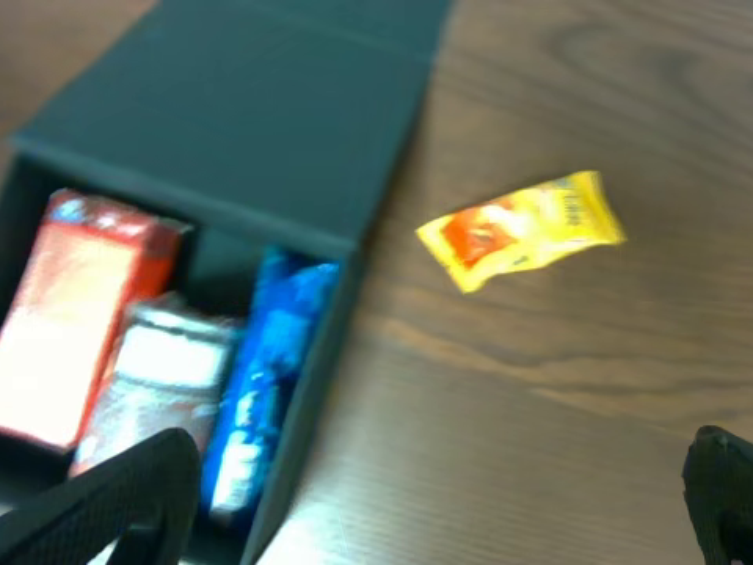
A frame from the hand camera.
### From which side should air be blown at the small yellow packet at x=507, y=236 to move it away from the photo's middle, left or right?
left

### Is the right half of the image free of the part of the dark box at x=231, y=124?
yes

